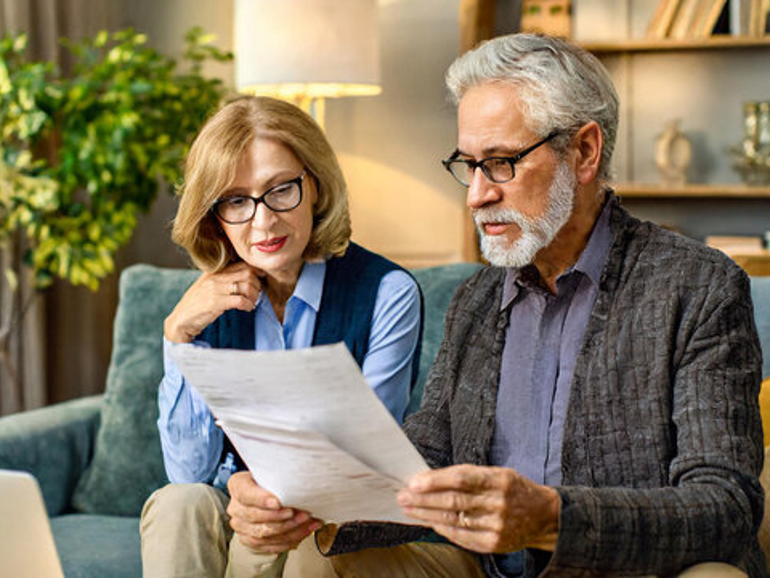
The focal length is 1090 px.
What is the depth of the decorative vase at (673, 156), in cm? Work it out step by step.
Opposite edges: (674, 119), (674, 186)
Real span ≈ 24.2 cm
Span in the image = 186 − 119 = 67 px
Depth = focal length × real span ÷ span in the image = 1090 × 24.2 ÷ 67 = 393.7 cm
